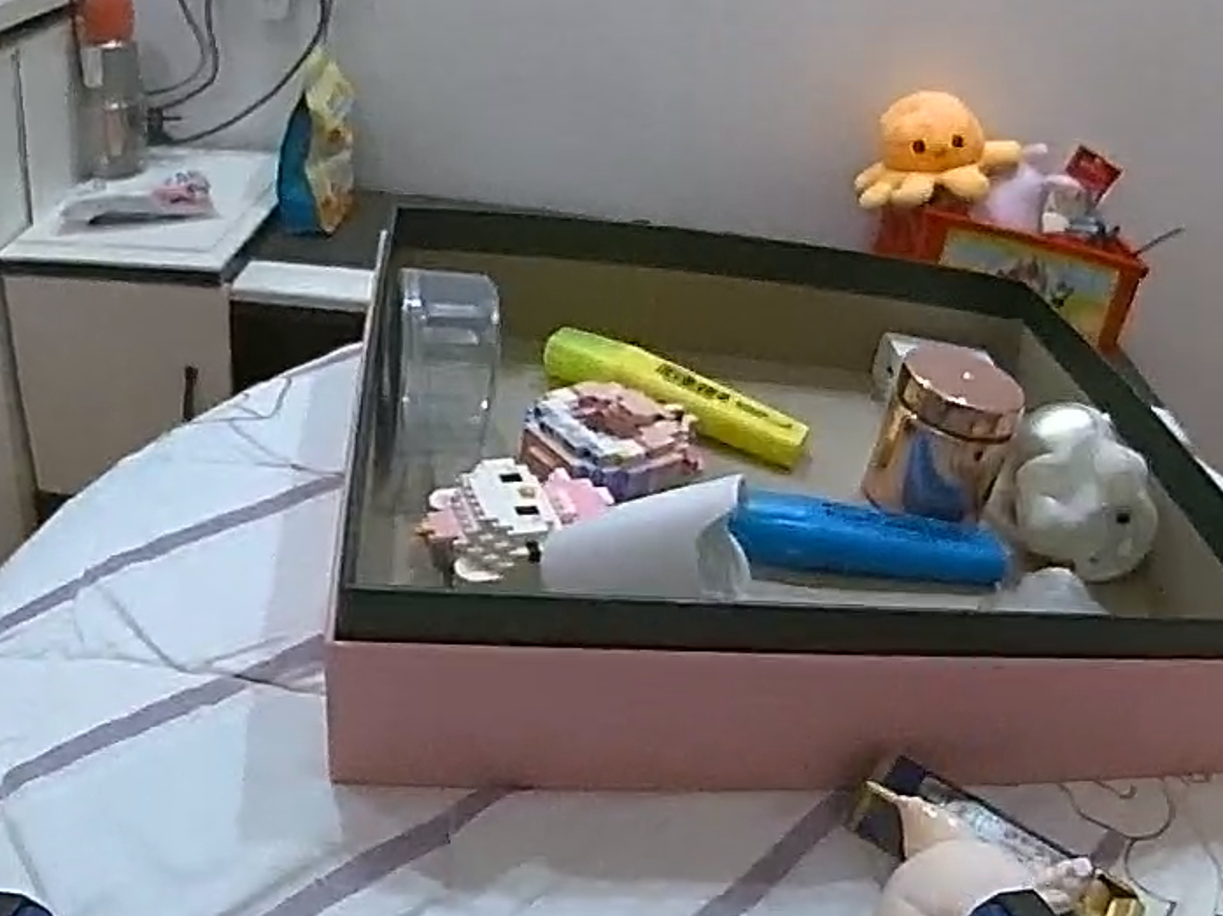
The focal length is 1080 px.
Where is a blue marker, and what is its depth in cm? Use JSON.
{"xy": [862, 542], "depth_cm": 32.2}
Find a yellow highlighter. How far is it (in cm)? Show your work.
Location: (678, 393)
Edge pixels: (543, 346), (809, 445)
Size in the image = √((809 - 543)² + (445 - 346)²) = 284 px
Actual size ≈ 10.4 cm
Depth = focal length × actual size / size in the image = 1080 × 10.4 / 284 = 39.5 cm
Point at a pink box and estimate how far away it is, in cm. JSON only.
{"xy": [792, 708], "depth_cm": 24.4}
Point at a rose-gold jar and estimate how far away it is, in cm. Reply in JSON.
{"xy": [941, 436], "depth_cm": 33.0}
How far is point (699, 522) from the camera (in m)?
0.248
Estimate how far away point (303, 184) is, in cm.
123.8
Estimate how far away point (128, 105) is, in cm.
126.2
